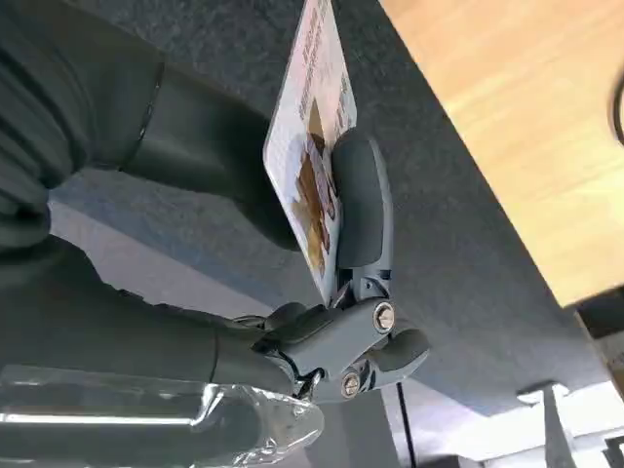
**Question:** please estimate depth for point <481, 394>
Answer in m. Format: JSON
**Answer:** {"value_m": 3.000}

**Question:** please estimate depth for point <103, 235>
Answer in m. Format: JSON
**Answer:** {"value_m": 1.396}

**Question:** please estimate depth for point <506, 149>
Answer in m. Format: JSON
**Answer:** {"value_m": 0.301}

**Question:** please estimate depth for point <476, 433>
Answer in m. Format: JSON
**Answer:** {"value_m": 3.824}

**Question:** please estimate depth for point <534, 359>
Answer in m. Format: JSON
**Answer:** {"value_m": 2.575}

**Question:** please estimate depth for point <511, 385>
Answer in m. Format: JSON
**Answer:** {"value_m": 2.916}

